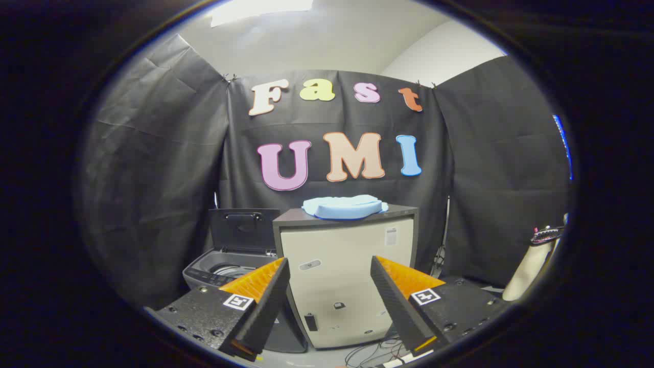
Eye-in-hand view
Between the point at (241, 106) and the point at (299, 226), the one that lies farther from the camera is the point at (241, 106).
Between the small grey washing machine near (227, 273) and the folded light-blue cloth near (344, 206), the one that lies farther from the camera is the small grey washing machine.
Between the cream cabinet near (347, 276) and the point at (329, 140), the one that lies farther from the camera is the point at (329, 140).
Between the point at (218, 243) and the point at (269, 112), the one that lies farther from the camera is the point at (269, 112).
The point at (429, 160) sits 926 mm from the camera.
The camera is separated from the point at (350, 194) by 872 mm.
